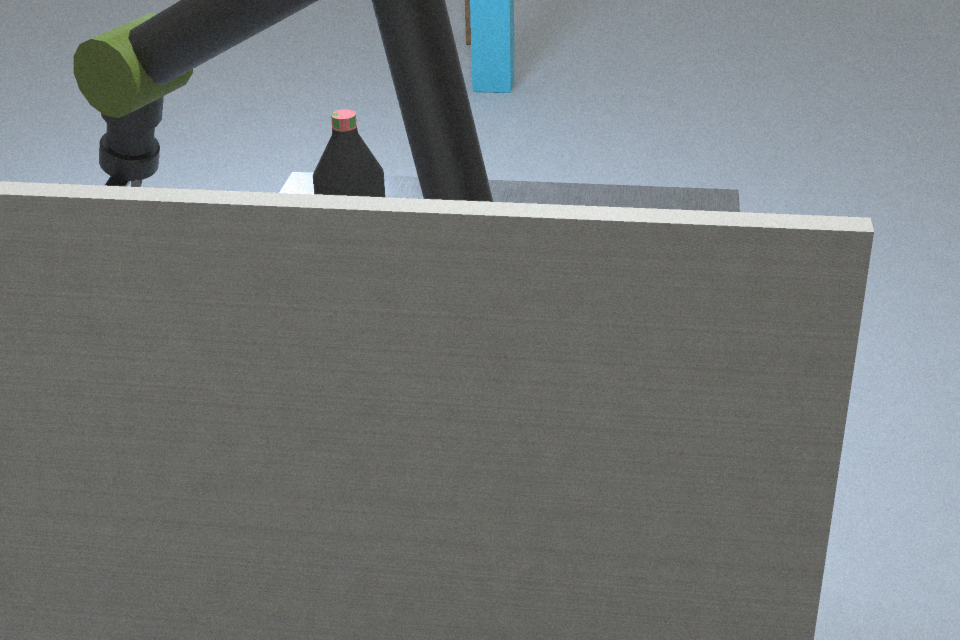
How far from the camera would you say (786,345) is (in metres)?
0.866

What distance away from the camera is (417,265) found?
2.868ft

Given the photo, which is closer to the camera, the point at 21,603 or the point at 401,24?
the point at 21,603

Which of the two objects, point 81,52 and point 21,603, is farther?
point 81,52

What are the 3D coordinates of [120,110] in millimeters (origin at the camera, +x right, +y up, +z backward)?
(-409, 238, -1498)

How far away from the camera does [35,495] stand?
3.379ft

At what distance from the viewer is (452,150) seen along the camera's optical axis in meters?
1.352

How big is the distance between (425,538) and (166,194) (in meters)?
0.322

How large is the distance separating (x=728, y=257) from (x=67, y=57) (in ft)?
14.110

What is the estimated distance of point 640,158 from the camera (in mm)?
3851

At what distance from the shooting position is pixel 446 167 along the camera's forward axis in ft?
4.458

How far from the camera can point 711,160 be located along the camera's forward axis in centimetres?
382.8

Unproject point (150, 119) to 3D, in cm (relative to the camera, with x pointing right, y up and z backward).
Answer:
(-38.7, 23.6, -154.8)

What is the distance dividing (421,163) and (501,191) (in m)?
0.751

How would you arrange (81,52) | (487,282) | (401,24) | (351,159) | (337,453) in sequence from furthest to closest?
(351,159)
(81,52)
(401,24)
(337,453)
(487,282)

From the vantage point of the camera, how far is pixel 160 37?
1.443 meters

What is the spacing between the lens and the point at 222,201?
34.42 inches

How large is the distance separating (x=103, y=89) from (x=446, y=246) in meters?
0.780

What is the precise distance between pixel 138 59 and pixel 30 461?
0.609 metres

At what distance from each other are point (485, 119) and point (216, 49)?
2735 millimetres

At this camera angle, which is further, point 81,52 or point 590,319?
point 81,52

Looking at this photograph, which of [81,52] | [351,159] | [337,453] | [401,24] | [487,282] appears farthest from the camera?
[351,159]

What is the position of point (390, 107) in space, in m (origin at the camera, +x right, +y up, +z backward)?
(-0.288, 0.684, -4.236)
